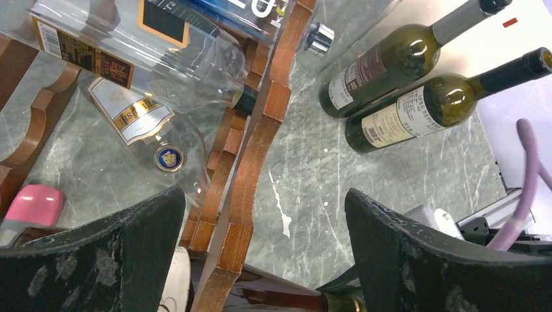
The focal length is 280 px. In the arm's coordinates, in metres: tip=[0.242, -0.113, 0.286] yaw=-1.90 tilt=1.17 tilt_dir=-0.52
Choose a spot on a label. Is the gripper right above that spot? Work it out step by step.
Label: pixel (68, 48)
Where the gripper would land: (247, 195)
Gap right in the image ≈ -0.131 m
Gap up in the image ≈ 0.119 m
Image right, in the arm's axes = (cos(yaw), sin(yaw)) = (cos(-1.90), sin(-1.90)) = (-0.323, -0.946)
Image up, in the arm's axes = (-sin(yaw), cos(yaw)) = (0.946, -0.323)
Move = gap right × image right + gap up × image up = -0.131 × (-0.323, -0.946) + 0.119 × (0.946, -0.323) = (0.155, 0.085) m
Goal = tip + move = (0.242, -0.113) + (0.155, 0.085) = (0.397, -0.028) m
Distance to move = √(0.155² + 0.085²) = 0.177 m
Lined up (within 0.02 m)? 0.177 ≥ 0.02, so no
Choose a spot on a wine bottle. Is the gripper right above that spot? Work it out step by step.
Wine bottle: pixel (399, 61)
Where the gripper would land: (247, 195)
Gap right in the image ≈ 0.216 m
Gap up in the image ≈ 0.189 m
Image right, in the arm's axes = (cos(yaw), sin(yaw)) = (cos(-1.90), sin(-1.90)) = (-0.323, -0.946)
Image up, in the arm's axes = (-sin(yaw), cos(yaw)) = (0.946, -0.323)
Move = gap right × image right + gap up × image up = 0.216 × (-0.323, -0.946) + 0.189 × (0.946, -0.323) = (0.109, -0.265) m
Goal = tip + move = (0.242, -0.113) + (0.109, -0.265) = (0.351, -0.378) m
Distance to move = √(0.109² + (-0.265)²) = 0.287 m
Lined up (within 0.02 m)? 0.287 ≥ 0.02, so no
